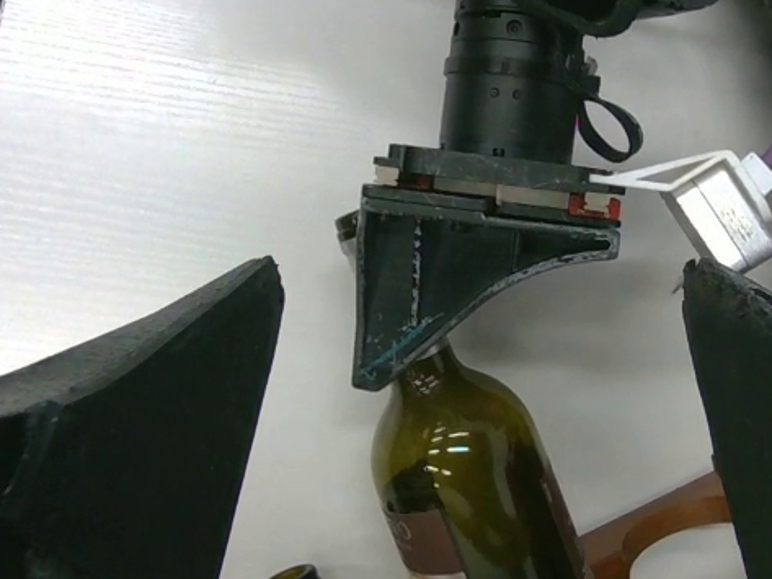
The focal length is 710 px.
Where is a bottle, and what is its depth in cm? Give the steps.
Location: (479, 521)
Edge pixels: (385, 515), (543, 452)
Span in pixels = √((543 - 385)² + (515 - 452)²) = 170 px
Real span ≈ 6.9 cm
Distance = focal length × real span / span in pixels = 710 × 6.9 / 170 = 28.8 cm
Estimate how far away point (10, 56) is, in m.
0.332
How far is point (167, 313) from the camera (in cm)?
11.0
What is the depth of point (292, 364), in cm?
35.5
